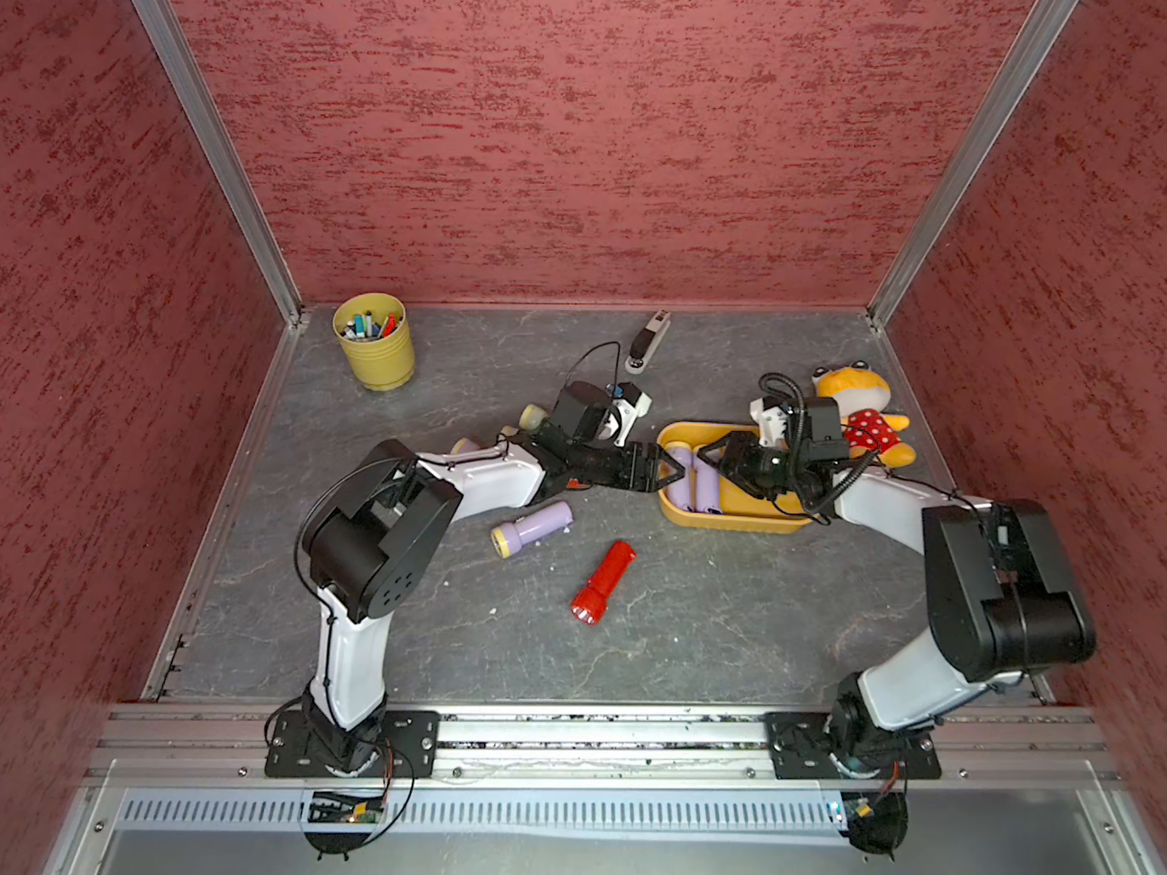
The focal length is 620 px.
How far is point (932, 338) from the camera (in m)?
1.11
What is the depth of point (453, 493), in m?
0.53
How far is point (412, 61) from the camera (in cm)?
88.2
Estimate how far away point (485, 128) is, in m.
0.96
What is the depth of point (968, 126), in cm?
96.2
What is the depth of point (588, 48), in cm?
86.5
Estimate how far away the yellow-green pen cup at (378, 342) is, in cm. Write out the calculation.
Edge pixels: (348, 357), (408, 327)
Real span ≈ 11.0 cm
Apparent span = sqrt((408 - 348)^2 + (357 - 327)^2) = 67 px
Distance = focal length * real span / apparent span = 620 * 11.0 / 67 = 101.8 cm
